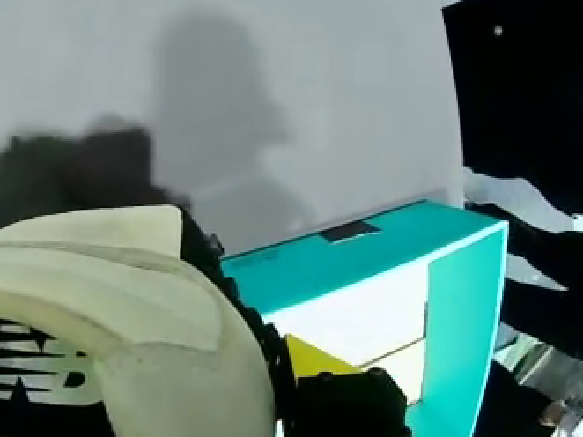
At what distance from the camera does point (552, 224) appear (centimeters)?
I'd estimate 192.1 cm.
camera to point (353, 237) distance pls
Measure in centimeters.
That's 40.1 cm.
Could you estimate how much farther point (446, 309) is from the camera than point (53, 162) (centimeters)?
It's 16.7 cm deeper.
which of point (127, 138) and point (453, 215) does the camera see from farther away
It's point (453, 215).
